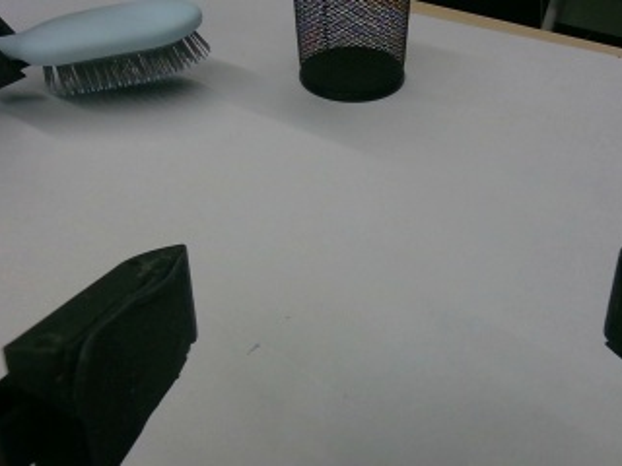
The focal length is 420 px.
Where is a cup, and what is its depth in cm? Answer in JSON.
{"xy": [350, 32], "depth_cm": 27.5}
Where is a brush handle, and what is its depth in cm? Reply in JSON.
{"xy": [137, 26], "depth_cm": 29.1}
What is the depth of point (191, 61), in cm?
30.6
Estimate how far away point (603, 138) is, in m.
0.286
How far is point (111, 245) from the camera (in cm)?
21.1
